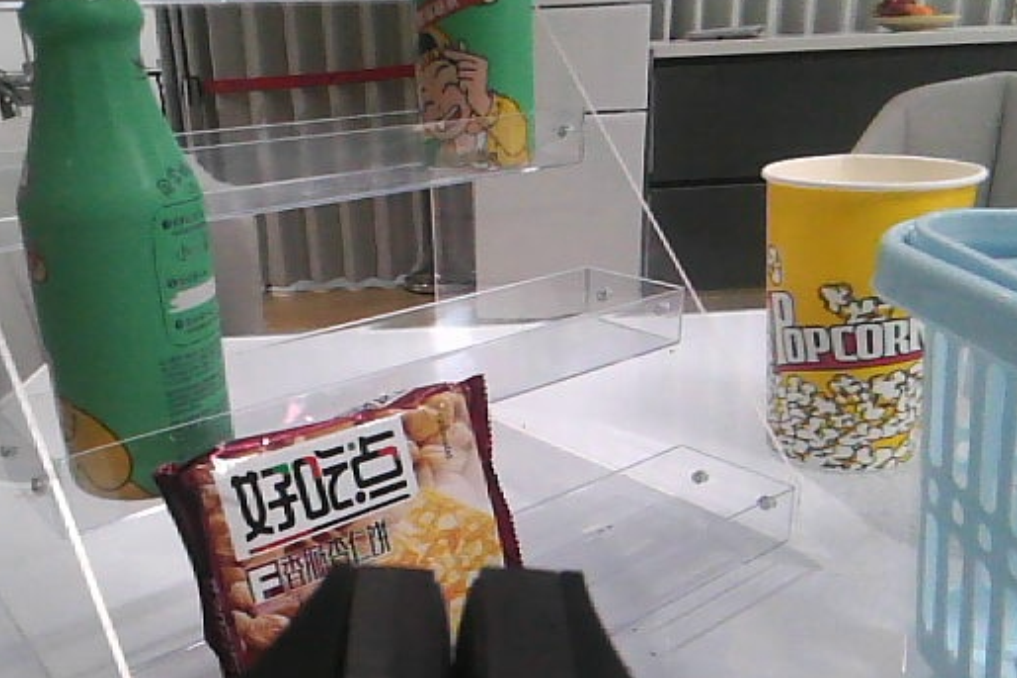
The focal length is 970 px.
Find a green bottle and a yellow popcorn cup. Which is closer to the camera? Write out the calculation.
Green bottle: pixel (121, 263), depth: about 34.2 cm
Yellow popcorn cup: pixel (852, 305), depth: about 54.7 cm
Depths: 34.2 < 54.7
Closer: green bottle
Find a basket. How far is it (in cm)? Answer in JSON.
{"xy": [1002, 441], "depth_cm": 31.7}
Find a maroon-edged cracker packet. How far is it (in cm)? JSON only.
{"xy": [358, 518], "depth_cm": 36.8}
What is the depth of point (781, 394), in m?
0.606
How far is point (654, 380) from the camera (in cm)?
76.6
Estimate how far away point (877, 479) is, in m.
0.584
